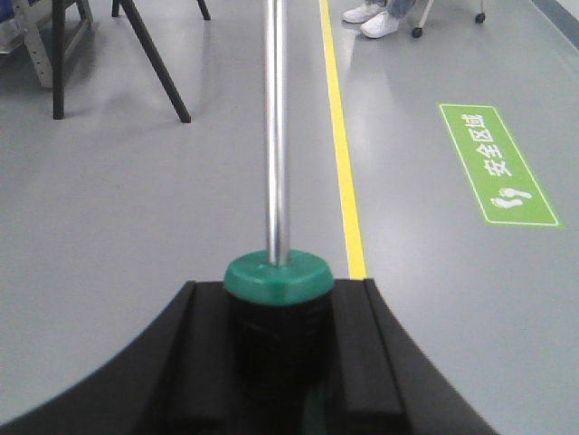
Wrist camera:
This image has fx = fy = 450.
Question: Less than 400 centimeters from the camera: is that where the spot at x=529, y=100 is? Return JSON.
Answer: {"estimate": true}

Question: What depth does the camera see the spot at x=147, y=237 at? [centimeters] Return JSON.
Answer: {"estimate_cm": 145.4}

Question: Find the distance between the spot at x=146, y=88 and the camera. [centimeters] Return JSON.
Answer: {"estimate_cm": 205.1}

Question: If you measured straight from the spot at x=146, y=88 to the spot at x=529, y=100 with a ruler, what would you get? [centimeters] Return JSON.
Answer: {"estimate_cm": 184.0}

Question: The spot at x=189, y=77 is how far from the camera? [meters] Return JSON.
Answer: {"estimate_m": 2.139}

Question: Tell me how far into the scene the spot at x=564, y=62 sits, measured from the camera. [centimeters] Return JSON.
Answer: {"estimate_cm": 252.2}

